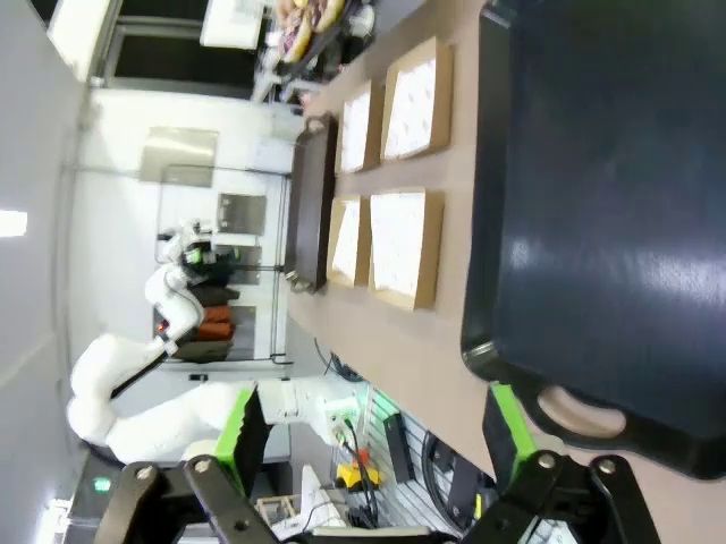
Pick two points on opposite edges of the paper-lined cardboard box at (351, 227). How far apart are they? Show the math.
Physical size ~ 15.1 cm
Endpoints: (346, 286), (354, 196)
Apparent size = sqrt((354 - 346)**2 + (286 - 196)**2) = 90 px
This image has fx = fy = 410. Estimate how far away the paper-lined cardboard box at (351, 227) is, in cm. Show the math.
Distance from the camera = focal length * physical size / apparent size = 410 * 15.1 / 90 = 68.8 cm
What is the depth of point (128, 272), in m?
3.557
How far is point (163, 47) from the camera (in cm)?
332.4
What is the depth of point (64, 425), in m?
3.000
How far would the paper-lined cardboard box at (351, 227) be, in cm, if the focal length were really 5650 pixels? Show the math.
Distance from the camera = focal length * physical size / apparent size = 5650 * 15.1 / 90 = 947.9 cm
